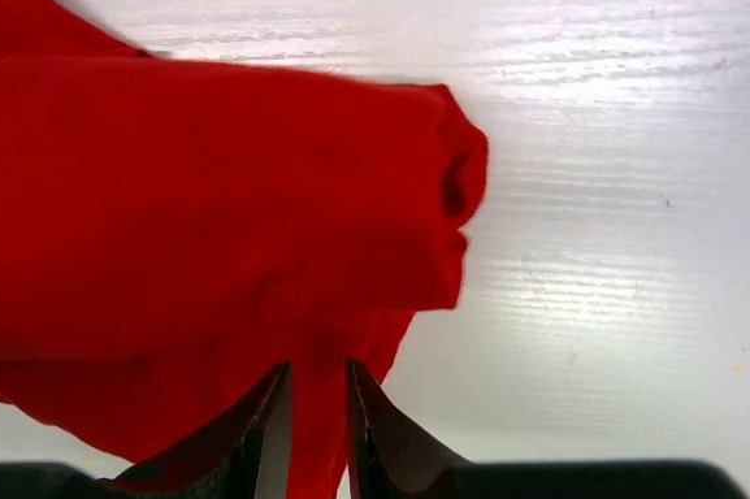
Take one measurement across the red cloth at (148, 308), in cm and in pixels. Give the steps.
Real size ≈ 13.9 cm
Opposite edges: (115, 453), (207, 62)
Size in the image = √((207 - 115)² + (453 - 62)²) = 402 px
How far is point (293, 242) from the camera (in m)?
0.157
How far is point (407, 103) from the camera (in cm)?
15.0
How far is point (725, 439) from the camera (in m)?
0.207
